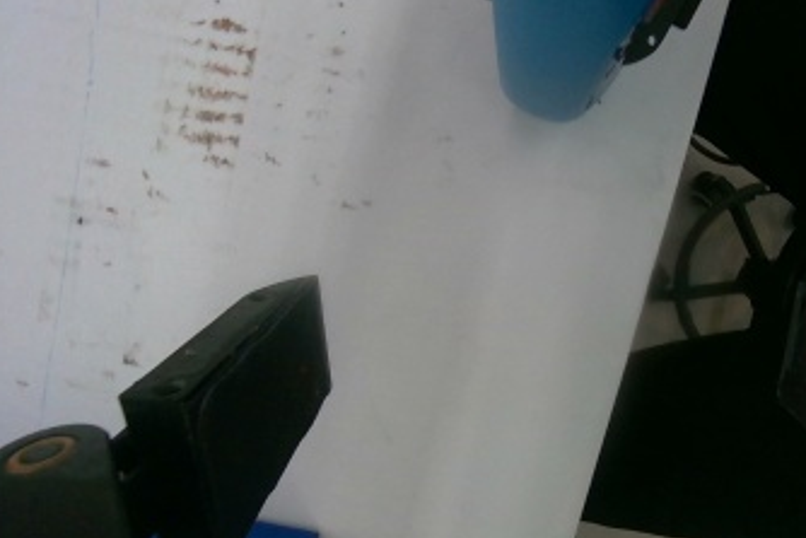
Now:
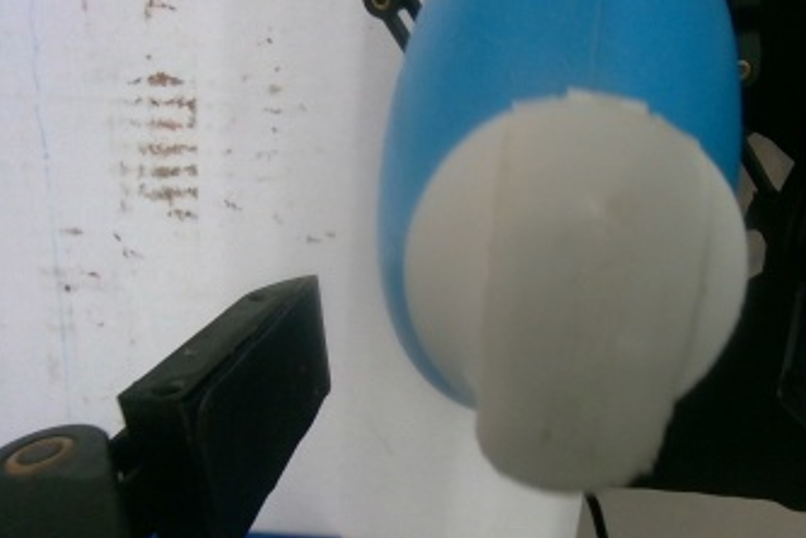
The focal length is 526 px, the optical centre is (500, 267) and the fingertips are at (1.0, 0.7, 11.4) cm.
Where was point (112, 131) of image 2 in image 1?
[164, 68]
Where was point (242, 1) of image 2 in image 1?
out of view
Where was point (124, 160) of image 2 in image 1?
[170, 98]
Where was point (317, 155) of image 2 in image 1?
[367, 122]
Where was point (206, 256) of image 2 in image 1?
[234, 207]
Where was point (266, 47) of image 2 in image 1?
[337, 9]
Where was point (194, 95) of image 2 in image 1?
[255, 45]
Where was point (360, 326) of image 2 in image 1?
[378, 302]
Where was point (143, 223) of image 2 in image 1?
[176, 164]
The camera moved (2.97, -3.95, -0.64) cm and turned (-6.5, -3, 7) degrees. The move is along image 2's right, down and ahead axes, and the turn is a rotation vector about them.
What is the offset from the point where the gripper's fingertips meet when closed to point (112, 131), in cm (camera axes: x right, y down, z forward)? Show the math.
In image 1: (164, 68)
Lens distortion: small
With the camera's turn undone = (164, 68) rotated by (6.5, 3, -7) degrees = (162, 47)
Shift in y = 47 - 131 = -84 px
Pixels from centre = 47 - 267 = -220 px
Depth = (focal length · move down - pixels from centre · move ahead) / shift = (526 · (-3.95) - (-220) · (-0.64)) / (-84) = (-2077.7 - 140.8) / (-84) = -2218.5 / (-84) = 26.4 cm
Right of the camera ≈ -19.7 cm
Down from the camera ≈ -6.9 cm
From the fingertips = (right, down, depth) - fingertips = (-19.7, -6.9, 26.4) - (1.0, 0.7, 11.4) = (-20.7, -7.6, 15.0) cm
Would closing now pinch that exact spot? no
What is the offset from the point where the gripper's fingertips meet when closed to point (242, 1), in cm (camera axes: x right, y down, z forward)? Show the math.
In image 1: out of view, so can't triangulate
Depth ≈ 25.6 cm
Right of the camera ≈ -12.7 cm
Down from the camera ≈ -13.1 cm
From the fingertips = (right, down, depth) - fingertips = (-12.7, -13.1, 25.6) - (1.0, 0.7, 11.4) = (-13.7, -13.8, 14.2) cm
Would closing now pinch that exact spot? no
